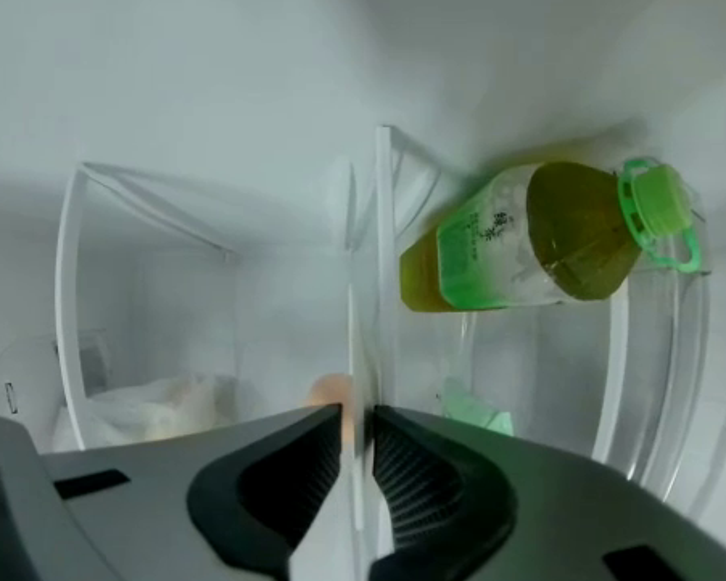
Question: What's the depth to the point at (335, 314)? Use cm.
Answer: ~38.9 cm

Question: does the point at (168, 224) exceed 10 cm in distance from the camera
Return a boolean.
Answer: True

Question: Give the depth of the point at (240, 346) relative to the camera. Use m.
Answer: ~0.370 m

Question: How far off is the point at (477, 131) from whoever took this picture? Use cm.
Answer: ~11.3 cm

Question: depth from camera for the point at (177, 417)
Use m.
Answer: ~0.224 m

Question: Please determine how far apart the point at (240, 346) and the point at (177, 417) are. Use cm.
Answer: ~15.6 cm

